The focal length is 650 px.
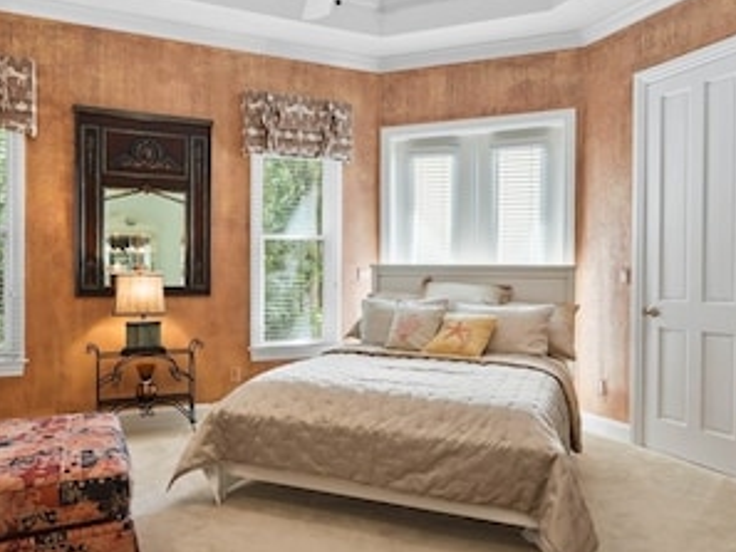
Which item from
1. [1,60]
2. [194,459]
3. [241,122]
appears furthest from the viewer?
[241,122]

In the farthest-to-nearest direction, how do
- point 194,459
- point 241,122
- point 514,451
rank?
point 241,122, point 194,459, point 514,451

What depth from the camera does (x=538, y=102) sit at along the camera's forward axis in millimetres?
5139

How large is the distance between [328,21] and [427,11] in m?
0.78

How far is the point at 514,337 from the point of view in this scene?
4.34 meters

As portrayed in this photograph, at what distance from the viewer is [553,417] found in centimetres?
314

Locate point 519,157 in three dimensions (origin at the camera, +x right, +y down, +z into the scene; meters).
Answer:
(1.23, -0.97, 5.27)

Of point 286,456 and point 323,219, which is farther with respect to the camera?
point 323,219

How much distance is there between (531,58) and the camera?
16.9 ft

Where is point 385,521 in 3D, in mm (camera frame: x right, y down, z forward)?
(83, 1175, 3116)

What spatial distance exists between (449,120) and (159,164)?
7.78 feet

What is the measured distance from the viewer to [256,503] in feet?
10.9

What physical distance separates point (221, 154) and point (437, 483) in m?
3.32

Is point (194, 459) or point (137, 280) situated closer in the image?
point (194, 459)

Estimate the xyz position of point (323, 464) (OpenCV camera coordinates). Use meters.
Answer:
(-0.21, 0.89, 3.09)

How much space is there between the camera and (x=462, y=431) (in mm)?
2856

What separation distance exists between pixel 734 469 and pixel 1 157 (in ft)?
16.6

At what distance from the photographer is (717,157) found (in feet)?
12.7

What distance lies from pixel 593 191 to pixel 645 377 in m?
1.43

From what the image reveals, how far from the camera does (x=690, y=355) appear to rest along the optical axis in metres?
4.06

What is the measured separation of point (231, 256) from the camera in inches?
205

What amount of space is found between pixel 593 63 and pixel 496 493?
351 centimetres

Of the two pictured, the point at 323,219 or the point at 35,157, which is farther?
the point at 323,219
